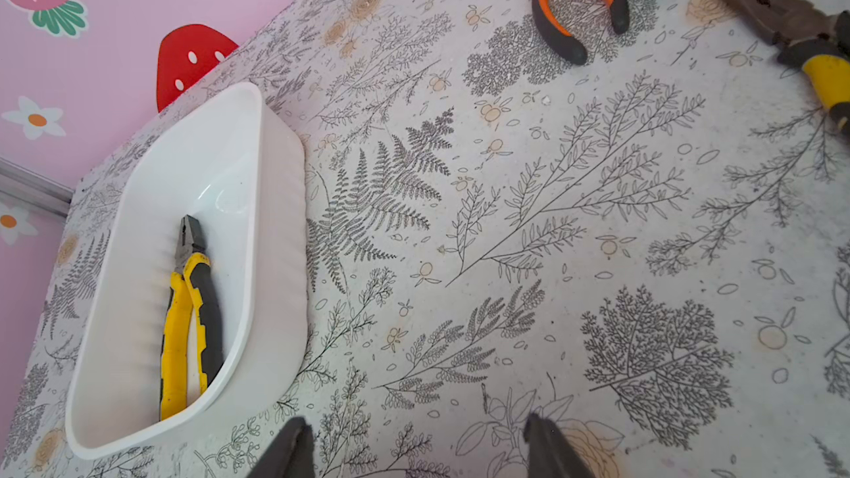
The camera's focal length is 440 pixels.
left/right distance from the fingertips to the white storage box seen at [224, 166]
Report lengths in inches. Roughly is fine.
Left 8 inches
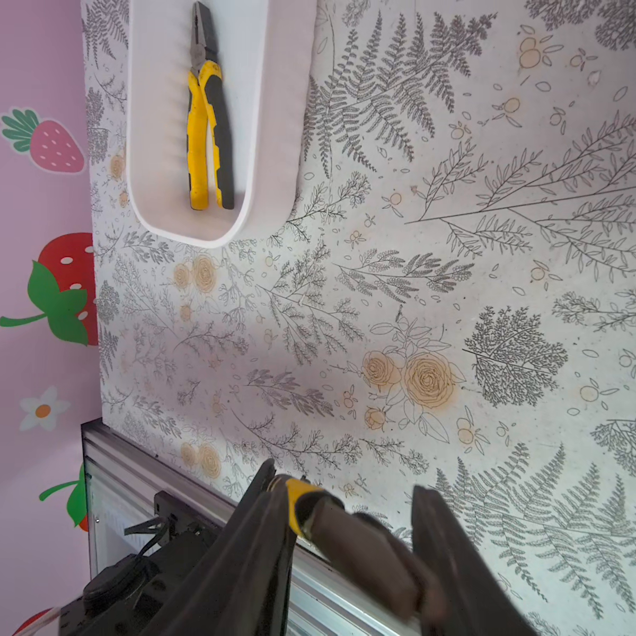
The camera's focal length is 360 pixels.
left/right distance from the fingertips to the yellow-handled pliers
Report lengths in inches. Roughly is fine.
Left 5 inches
